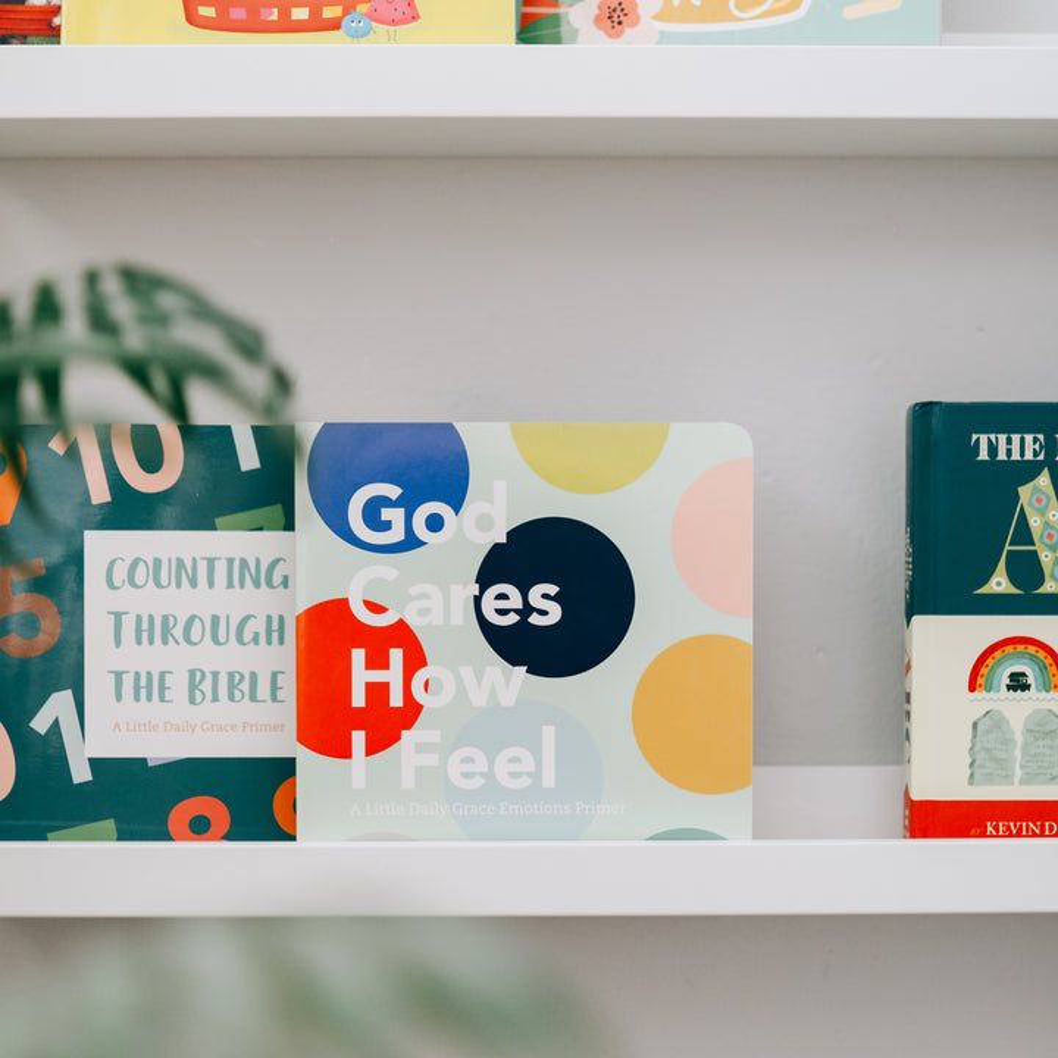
longest dimension the book spine at x=916, y=575
(a) 0.428 meters (b) 0.938 meters (c) 0.195 meters (d) 2.058 meters
(c) 0.195 meters

Tell me how far into the scene the book spine at x=916, y=575 sits, measured from the camera.
(a) 0.470 meters (b) 0.705 meters
(b) 0.705 meters

